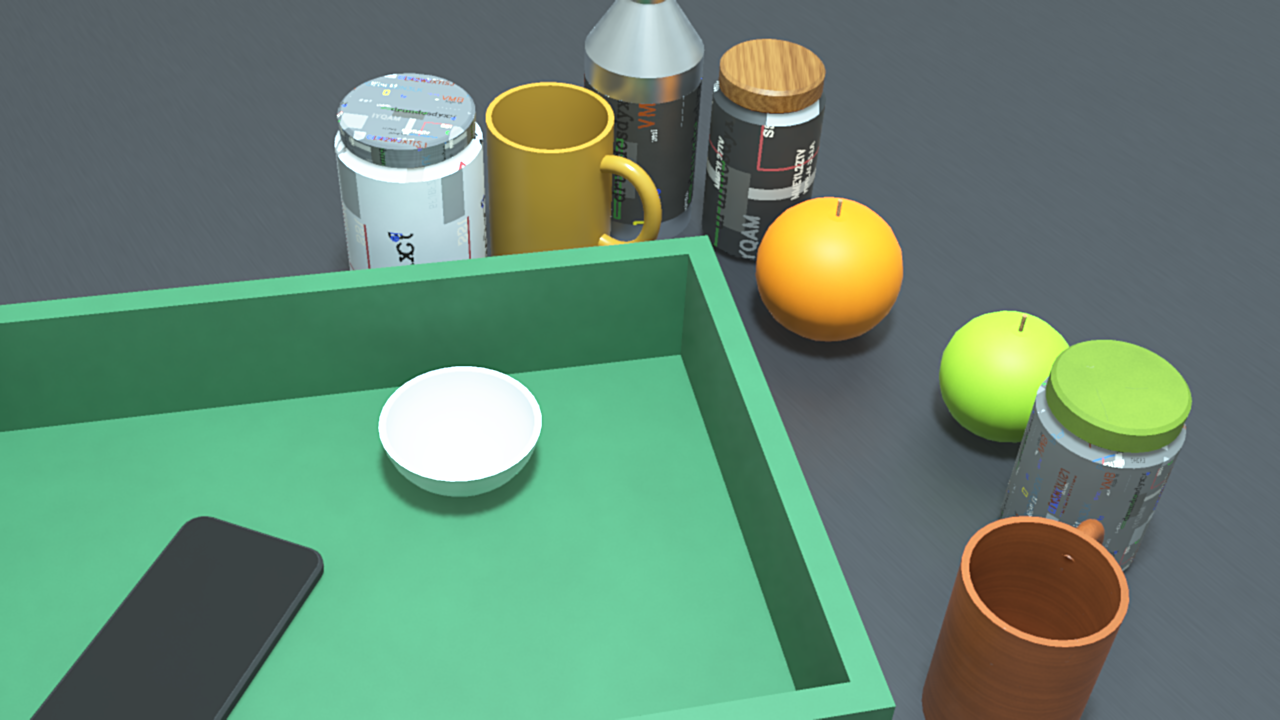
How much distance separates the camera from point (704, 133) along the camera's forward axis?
3.198 ft

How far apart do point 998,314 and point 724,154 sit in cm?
18.5

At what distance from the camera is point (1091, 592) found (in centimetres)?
60.5

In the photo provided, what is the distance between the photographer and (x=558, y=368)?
792mm

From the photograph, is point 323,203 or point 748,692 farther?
point 323,203

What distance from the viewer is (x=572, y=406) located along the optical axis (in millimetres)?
770

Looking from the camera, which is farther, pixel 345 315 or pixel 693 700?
pixel 345 315

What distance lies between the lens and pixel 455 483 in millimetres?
687

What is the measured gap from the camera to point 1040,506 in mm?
676

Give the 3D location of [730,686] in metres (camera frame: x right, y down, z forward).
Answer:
(0.041, 0.146, 0.643)

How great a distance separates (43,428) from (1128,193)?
0.676 m

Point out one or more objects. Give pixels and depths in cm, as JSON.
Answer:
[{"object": "jar", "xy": [761, 141], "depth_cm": 81.0}]

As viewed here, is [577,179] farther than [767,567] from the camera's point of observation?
Yes

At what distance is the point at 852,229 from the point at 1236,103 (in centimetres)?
41.9

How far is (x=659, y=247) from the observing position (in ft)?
2.489

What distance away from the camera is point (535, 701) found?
0.633m

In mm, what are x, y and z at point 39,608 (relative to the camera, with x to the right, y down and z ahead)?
(-276, 114, 659)

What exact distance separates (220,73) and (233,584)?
1.543ft
